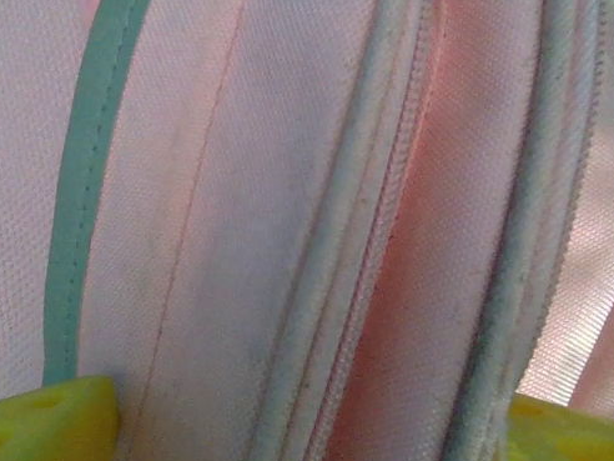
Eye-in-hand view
Query: What is the Euclidean distance between the surface at 179,390 and the surface at 10,15 (centimeters)? Leave out the unit.
Result: 9.8
Query: What is the Euclidean distance between the surface at 296,56 and the surface at 266,402 (centimeters)? Leave out the unit.
Result: 6.2
Query: What is the Euclidean distance between the surface at 300,199 and the surface at 252,66 (centimeters)? Leave out the unit.
Result: 2.8
